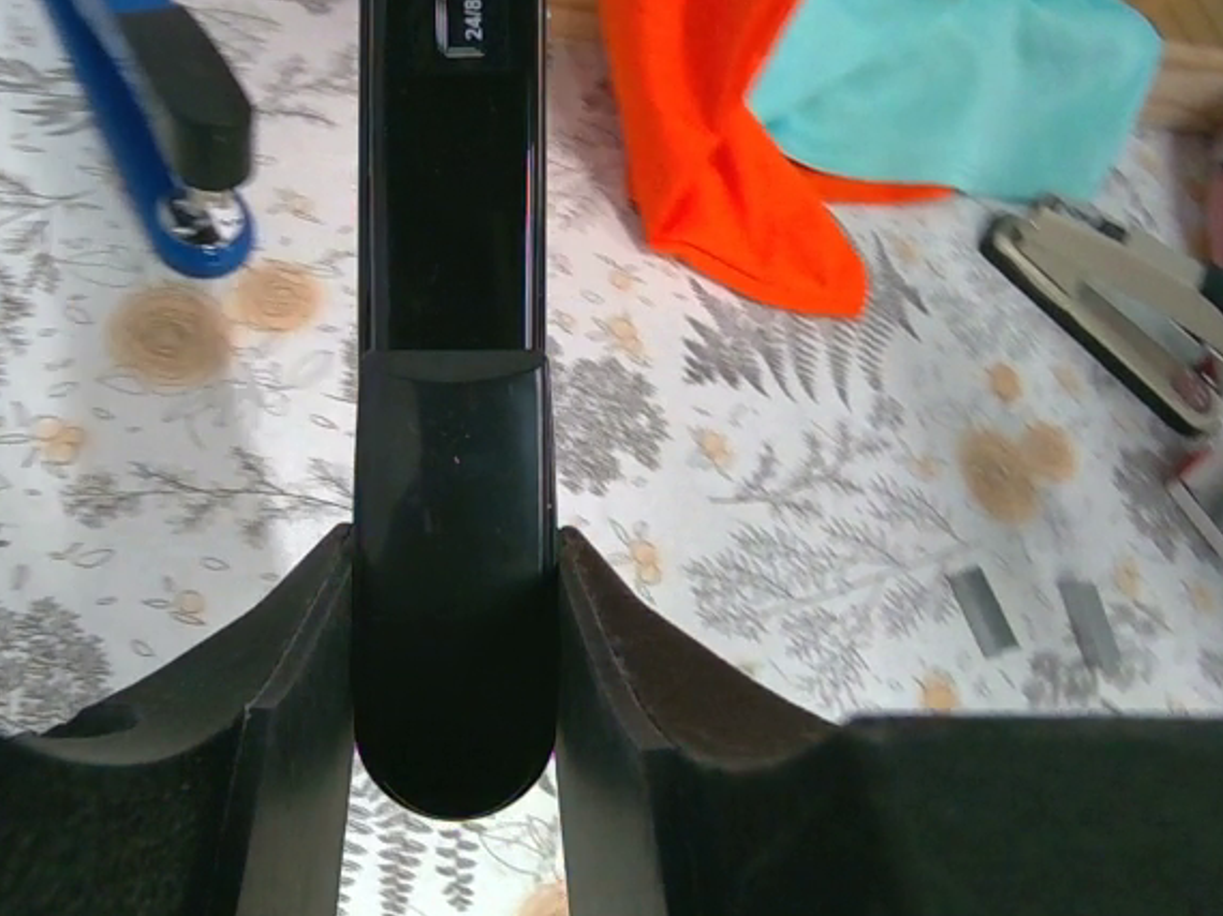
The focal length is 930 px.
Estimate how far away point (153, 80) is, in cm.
28.4
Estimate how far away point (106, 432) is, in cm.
29.7
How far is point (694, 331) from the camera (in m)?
0.40
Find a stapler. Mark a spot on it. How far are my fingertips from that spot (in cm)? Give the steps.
Where the fingertips would meet: at (461, 542), depth ~ 14.9 cm
Stapler: at (1067, 254), depth ~ 46.4 cm
Forward = object depth - fingertip depth = 46.4 - 14.9 = 31.5 cm
Right of the fingertips ~ 30.3 cm
Down from the fingertips ~ -10.6 cm
Total distance = sqrt(forward**2 + right**2 + down**2) = sqrt(31.5**2 + 30.3**2 + (-10.6)**2) = 45.0 cm
